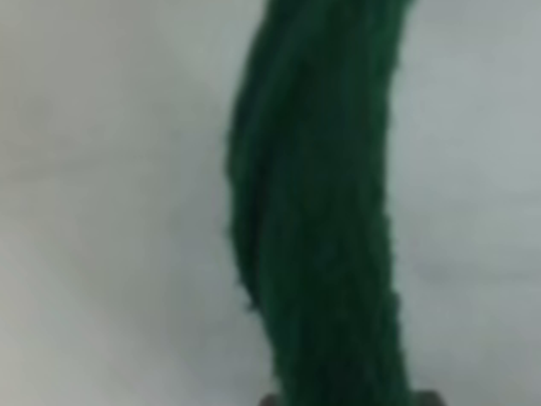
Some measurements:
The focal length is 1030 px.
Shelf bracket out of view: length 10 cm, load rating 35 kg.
**Question:** how far apart the surface at (23, 195) and the surface at (473, 295)
I need it in cm.
**Answer:** 10.0

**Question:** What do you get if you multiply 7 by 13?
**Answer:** 91

**Question:** How far does the camera sit from the point near (26, 144) in cm?
**Answer:** 22.2

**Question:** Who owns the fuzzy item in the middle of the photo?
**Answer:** The photo can't tell me who owns it.

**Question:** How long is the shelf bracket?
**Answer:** The shelf bracket is 10 cm long.

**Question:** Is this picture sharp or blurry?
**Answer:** It's quite blurry, with soft edges and little fine detail.

**Question:** Please determine how far apart the surface at (190, 301) and the point near (26, 144) are. I need it in cm.
**Answer:** 4.9

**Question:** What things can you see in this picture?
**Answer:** Dark green fuzzy material, pale surface, dark gripper tips

